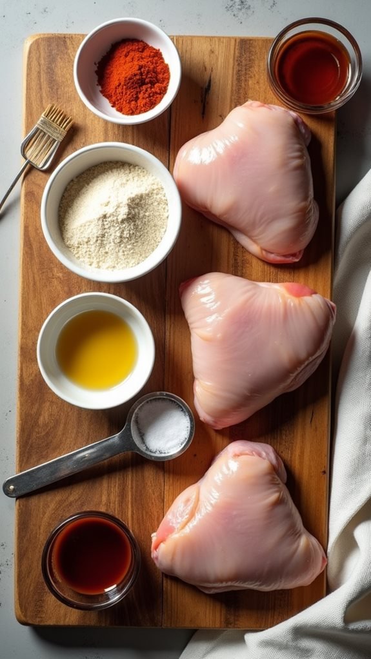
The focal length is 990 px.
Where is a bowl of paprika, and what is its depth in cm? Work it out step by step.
Location: (127, 70)
Endpoints: (74, 60), (180, 81)
Apparent size = sqrt((180 - 74)^2 + (81 - 60)^2) = 108 px
Actual size ≈ 8.4 cm
Distance = focal length * actual size / apparent size = 990 * 8.4 / 108 = 77.0 cm
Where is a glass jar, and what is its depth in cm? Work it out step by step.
Location: (90, 561)
Endpoints: (66, 604), (115, 517)
Apparent size = sqrt((115 - 66)^2 + (604 - 517)^2) = 100 px
Actual size ≈ 7.8 cm
Distance = focal length * actual size / apparent size = 990 * 7.8 / 100 = 77.2 cm
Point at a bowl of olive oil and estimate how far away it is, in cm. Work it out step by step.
Location: (96, 351)
Endpoints: (39, 334), (153, 365)
Apparent size = sqrt((153 - 39)^2 + (365 - 334)^2) = 118 px
Actual size ≈ 9.3 cm
Distance = focal length * actual size / apparent size = 990 * 9.3 / 118 = 78.0 cm
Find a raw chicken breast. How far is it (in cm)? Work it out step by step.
Location: (239, 527)
Endpoints: (158, 529), (319, 543)
Apparent size = sqrt((319 - 158)^2 + (543 - 529)^2) = 162 px
Actual size ≈ 12.5 cm
Distance = focal length * actual size / apparent size = 990 * 12.5 / 162 = 76.4 cm
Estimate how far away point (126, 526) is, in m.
0.779
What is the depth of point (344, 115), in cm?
82.2
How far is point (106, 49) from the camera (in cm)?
77.9
